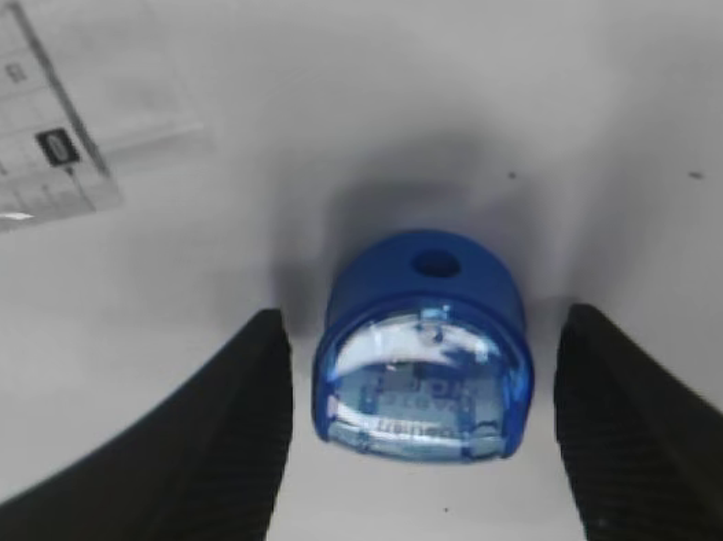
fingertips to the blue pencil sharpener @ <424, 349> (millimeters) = 15
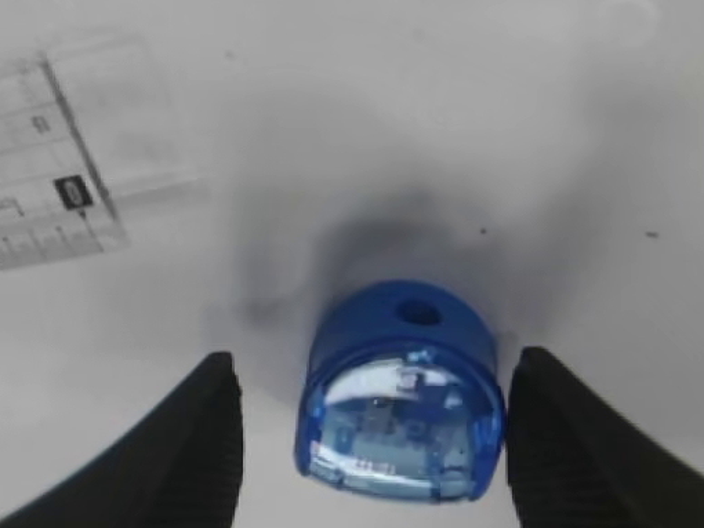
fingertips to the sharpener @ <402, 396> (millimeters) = 9
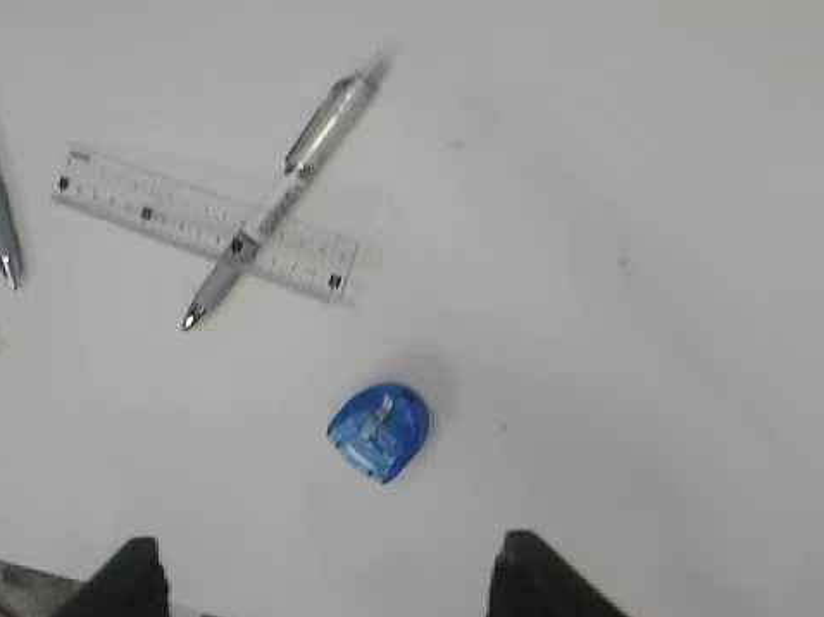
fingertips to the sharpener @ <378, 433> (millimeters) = 234
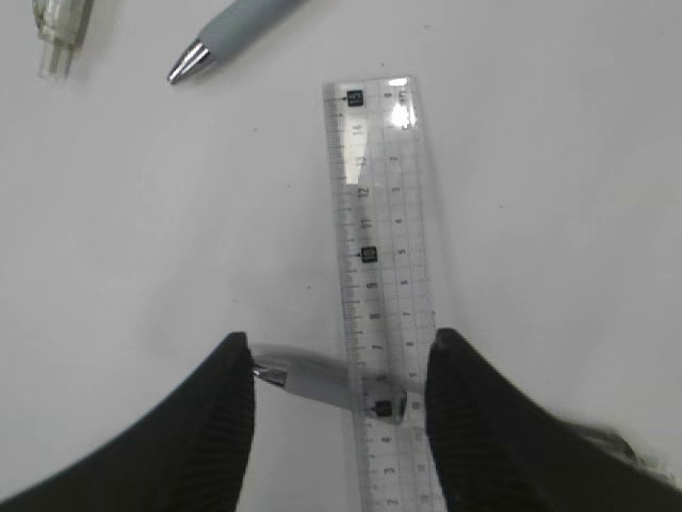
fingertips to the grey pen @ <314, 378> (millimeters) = 59
